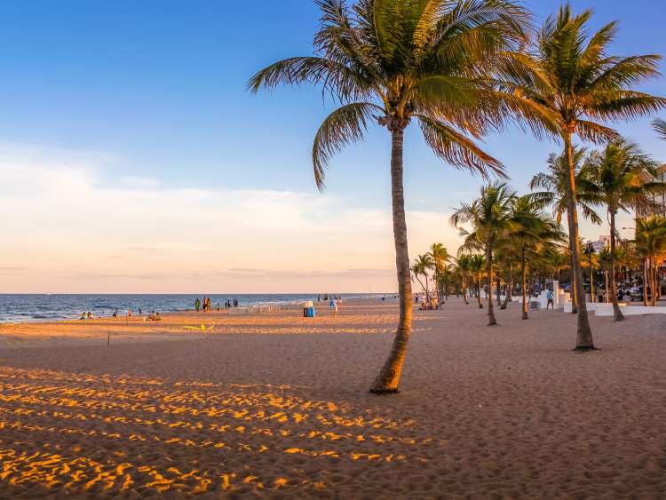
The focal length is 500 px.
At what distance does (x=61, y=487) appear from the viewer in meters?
5.11

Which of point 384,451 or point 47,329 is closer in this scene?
point 384,451

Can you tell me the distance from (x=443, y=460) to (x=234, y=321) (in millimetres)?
31675

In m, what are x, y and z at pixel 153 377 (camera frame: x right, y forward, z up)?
(-4.32, 11.90, -3.07)

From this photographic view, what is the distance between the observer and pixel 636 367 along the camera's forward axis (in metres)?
11.3

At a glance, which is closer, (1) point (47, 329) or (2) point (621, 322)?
(2) point (621, 322)

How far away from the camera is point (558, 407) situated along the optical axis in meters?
8.09

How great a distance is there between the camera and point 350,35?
920 cm

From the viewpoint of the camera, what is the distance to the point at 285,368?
512 inches

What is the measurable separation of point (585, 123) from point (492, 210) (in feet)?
33.3

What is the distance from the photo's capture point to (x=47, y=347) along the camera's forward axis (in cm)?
1873

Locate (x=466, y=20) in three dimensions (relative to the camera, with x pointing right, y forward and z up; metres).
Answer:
(2.38, 8.83, 4.08)

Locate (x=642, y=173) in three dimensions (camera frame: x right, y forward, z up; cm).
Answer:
(1299, 2080, 320)

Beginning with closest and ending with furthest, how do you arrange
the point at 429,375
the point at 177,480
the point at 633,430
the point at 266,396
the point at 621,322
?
the point at 177,480
the point at 633,430
the point at 266,396
the point at 429,375
the point at 621,322

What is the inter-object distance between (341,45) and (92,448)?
7693mm

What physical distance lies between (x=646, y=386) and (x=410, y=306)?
462cm

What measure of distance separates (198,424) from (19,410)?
11.4 feet

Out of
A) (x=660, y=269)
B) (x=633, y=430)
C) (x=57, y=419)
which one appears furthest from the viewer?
(x=660, y=269)

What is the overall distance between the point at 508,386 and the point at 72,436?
25.3 ft

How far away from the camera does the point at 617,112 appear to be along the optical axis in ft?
49.0

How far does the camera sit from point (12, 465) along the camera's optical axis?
5770 mm

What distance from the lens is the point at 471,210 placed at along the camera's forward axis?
25234 millimetres

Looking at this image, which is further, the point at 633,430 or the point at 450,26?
the point at 450,26
